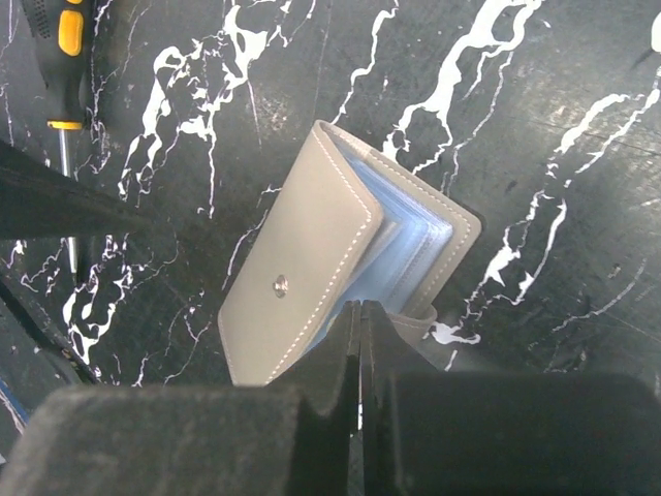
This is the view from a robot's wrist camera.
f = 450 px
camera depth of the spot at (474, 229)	17.6 cm
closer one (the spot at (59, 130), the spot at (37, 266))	the spot at (59, 130)
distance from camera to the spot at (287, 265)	17.5 cm
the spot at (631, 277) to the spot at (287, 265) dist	12.7 cm
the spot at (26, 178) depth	16.7 cm
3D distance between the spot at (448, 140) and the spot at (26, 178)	15.6 cm
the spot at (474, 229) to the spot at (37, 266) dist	30.5 cm
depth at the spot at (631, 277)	15.1 cm
